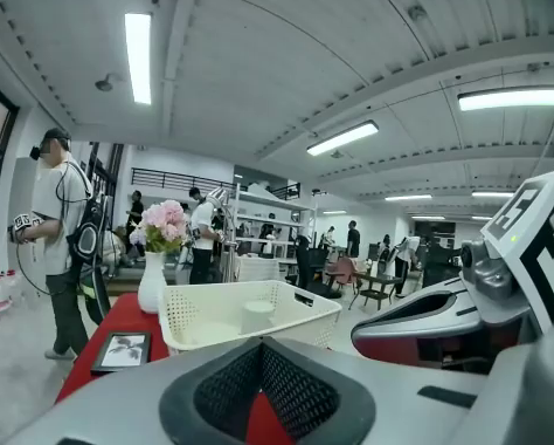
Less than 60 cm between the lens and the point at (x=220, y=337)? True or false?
True

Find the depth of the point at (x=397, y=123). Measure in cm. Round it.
Roughly 226 cm

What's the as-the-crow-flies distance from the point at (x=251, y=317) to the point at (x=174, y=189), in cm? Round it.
Roughly 556 cm

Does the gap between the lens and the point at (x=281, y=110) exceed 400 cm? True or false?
False

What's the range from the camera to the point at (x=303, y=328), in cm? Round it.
Roughly 27 cm

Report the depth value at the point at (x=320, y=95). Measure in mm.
Roughly 2069 mm

